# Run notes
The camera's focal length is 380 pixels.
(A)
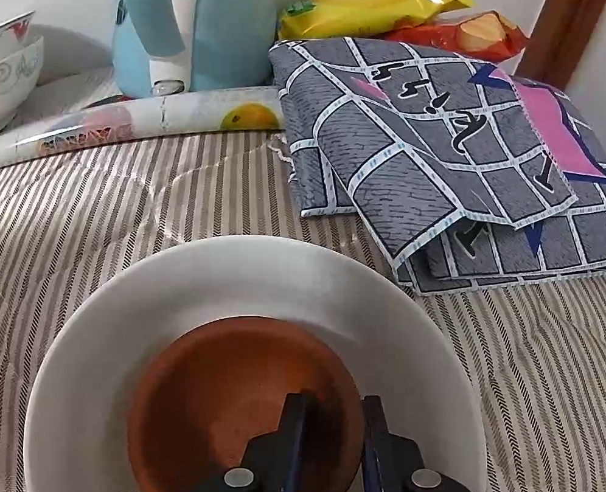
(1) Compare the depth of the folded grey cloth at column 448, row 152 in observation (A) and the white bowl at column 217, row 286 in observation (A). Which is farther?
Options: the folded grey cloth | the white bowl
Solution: the folded grey cloth
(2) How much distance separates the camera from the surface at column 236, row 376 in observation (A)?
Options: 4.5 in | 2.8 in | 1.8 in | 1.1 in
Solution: 4.5 in
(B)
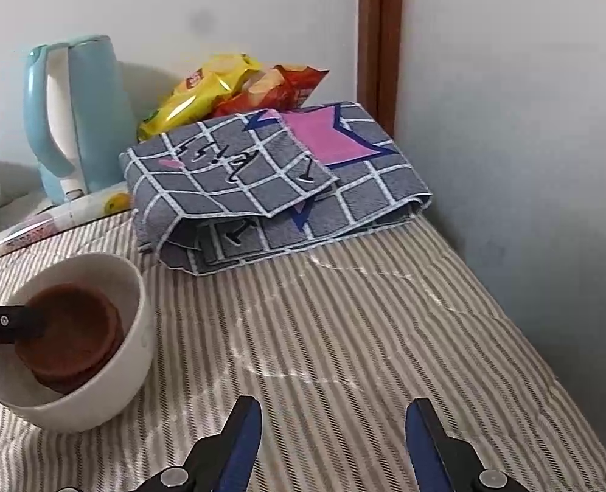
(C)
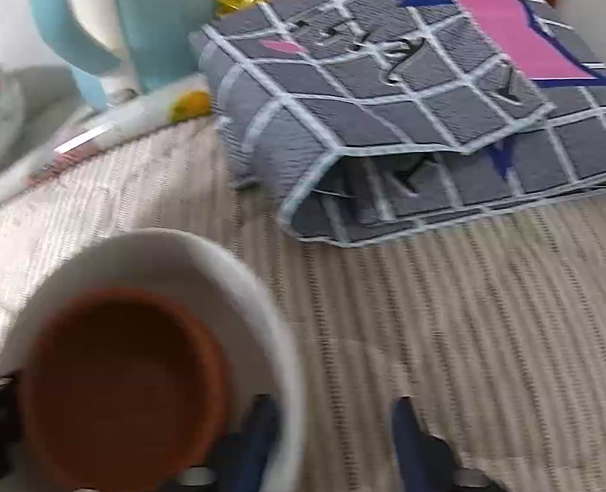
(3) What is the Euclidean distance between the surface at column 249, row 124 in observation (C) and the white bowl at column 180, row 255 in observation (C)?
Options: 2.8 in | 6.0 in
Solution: 2.8 in
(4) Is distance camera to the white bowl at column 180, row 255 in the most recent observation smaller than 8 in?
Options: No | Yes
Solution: Yes
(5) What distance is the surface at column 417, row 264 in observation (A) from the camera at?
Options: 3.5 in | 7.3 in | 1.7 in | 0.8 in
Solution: 7.3 in
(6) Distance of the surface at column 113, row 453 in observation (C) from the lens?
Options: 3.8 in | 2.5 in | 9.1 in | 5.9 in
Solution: 3.8 in
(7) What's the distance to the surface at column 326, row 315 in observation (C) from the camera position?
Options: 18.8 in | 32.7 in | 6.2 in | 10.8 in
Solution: 6.2 in
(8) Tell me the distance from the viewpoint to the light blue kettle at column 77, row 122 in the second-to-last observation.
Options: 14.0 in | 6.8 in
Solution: 14.0 in
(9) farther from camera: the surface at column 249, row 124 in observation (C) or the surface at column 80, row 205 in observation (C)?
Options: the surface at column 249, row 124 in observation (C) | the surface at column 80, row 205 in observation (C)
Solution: the surface at column 80, row 205 in observation (C)
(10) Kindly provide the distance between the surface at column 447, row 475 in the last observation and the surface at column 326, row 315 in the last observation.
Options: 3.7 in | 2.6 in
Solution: 3.7 in
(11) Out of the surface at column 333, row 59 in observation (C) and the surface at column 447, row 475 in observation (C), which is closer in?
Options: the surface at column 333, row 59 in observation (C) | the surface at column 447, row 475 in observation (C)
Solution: the surface at column 447, row 475 in observation (C)
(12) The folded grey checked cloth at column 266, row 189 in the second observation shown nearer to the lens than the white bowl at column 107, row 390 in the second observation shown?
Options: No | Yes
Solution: No
